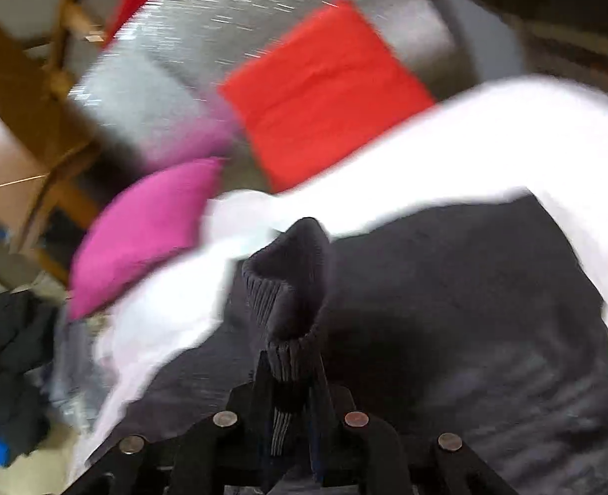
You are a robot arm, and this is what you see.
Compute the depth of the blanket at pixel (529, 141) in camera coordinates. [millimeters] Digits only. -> 291
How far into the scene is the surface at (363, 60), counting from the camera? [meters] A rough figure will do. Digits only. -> 0.56
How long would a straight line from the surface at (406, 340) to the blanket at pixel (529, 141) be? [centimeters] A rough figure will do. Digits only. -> 31
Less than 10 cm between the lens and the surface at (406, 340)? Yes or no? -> no
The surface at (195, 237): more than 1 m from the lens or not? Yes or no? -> no
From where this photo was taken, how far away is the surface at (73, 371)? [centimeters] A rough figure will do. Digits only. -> 47
